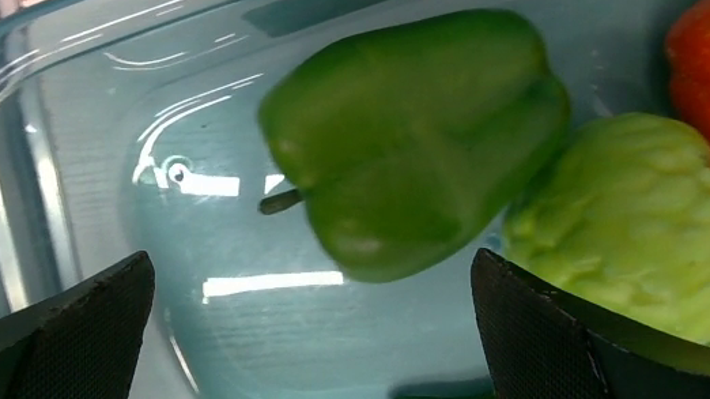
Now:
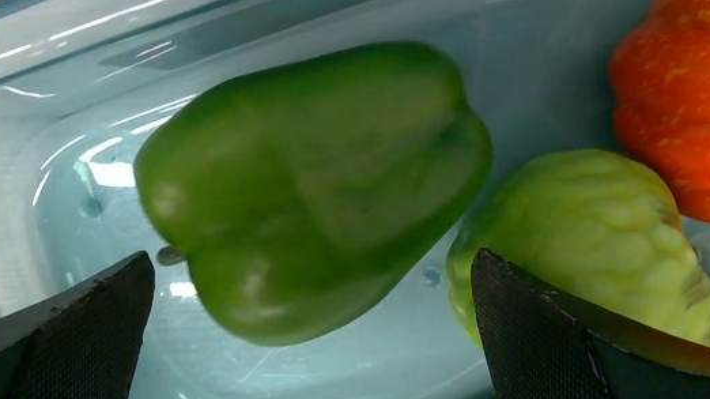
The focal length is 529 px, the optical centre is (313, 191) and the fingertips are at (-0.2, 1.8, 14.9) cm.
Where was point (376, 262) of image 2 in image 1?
[476, 199]
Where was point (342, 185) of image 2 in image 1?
[449, 128]
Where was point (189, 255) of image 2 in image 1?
[311, 189]
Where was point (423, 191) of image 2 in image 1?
[517, 136]
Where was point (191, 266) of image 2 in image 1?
[309, 202]
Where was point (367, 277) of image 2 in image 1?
[469, 212]
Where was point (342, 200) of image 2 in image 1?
[450, 141]
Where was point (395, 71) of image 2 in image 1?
[494, 30]
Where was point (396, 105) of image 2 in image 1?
[494, 60]
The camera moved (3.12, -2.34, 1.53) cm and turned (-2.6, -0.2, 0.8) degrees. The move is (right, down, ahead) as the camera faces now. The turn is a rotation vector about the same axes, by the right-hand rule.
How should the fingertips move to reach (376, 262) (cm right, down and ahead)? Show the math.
Same point in image 1: (476, 199)
Lens distortion: small
With the camera's turn undone = (476, 199) rotated by (2.6, 0.2, -0.8) degrees = (478, 173)
Disparity in x = 478 − 376 = 102 px
Pixels from centre = 478 − 313 = 165 px
Depth = (focal length × move right − pixels from centre × move ahead) / disparity = (529 × 3.12 − 165 × 1.53) / 102 = (1650.48 − 252.45) / 102 = 1398.03 / 102 = 13.7 cm
Right of the camera = (x − centre x) × depth / focal length = (376 − 313) × 13.7 / 529 = 1.6 cm
Down from the camera = (y − centre y) × depth / focal length = (262 − 191) × 13.7 / 529 = 1.8 cm
Offset = (right, down, depth) − fingertips = (1.6, 1.8, 13.7) − (-0.2, 1.8, 14.9) = (1.8, 0.0, -1.2) cm
Between the fingers? yes
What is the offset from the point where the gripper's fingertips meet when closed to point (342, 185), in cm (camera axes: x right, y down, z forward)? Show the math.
Same point in image 1: (449, 128)
Lens distortion: small
With the camera's turn undone = (449, 128) rotated by (2.6, 0.2, -0.8) degrees = (451, 102)
Disparity in x = 451 − 342 = 109 px
Pixels from centre = 451 − 313 = 138 px
Depth = (focal length × move right − pixels from centre × move ahead) / disparity = (529 × 3.12 − 138 × 1.53) / 109 = (1650.48 − 211.14) / 109 = 1439.34 / 109 = 13.2 cm
Right of the camera = (x − centre x) × depth / focal length = (342 − 313) × 13.2 / 529 = 0.7 cm
Down from the camera = (y − centre y) × depth / focal length = (185 − 191) × 13.2 / 529 = -0.1 cm
Offset = (right, down, depth) − fingertips = (0.7, -0.1, 13.2) − (-0.2, 1.8, 14.9) = (0.9, -1.9, -1.7) cm
Between the fingers? no
